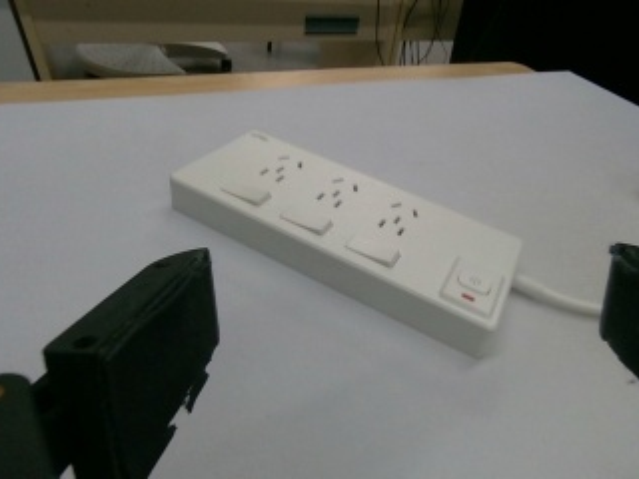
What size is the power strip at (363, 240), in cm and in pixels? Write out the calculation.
True span ≈ 21.1 cm
Edge pixels: (189, 166), (504, 301)
Span in the image = √((504 − 189)² + (301 − 166)²) = 343 px
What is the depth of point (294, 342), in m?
0.220
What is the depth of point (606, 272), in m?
0.304
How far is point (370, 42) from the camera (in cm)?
169.6
